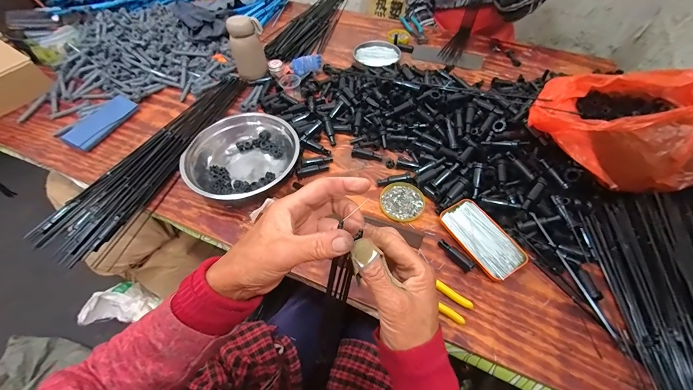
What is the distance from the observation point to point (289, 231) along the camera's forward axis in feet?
0.874

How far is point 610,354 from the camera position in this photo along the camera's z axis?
0.425m

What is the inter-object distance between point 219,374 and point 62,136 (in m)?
0.634

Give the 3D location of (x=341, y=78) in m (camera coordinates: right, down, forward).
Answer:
(-0.013, -0.298, 0.758)

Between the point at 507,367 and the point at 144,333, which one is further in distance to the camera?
the point at 507,367

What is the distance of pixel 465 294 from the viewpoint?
471 mm

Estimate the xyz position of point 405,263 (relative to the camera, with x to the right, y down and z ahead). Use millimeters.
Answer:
(53, 63, 268)

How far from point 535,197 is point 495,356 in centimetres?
27.4

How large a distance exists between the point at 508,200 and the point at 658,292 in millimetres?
239

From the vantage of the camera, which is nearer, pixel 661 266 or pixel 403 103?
pixel 661 266

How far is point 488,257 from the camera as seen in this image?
0.494 metres

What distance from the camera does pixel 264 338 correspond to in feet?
1.653

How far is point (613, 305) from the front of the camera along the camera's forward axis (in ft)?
1.484

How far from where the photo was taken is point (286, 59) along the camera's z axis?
2.861 ft

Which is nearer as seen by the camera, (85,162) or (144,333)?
(144,333)

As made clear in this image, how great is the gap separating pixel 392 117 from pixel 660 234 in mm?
504

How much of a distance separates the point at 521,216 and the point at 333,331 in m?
0.420

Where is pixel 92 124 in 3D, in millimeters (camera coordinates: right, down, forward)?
(-589, -164, 685)

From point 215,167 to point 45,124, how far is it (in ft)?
1.624

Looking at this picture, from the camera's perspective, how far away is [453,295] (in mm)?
463

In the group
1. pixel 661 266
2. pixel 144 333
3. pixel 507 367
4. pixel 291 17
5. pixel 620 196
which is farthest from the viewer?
pixel 291 17

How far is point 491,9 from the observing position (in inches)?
42.81

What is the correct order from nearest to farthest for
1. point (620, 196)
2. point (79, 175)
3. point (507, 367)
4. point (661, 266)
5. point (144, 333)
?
point (144, 333) < point (507, 367) < point (661, 266) < point (620, 196) < point (79, 175)
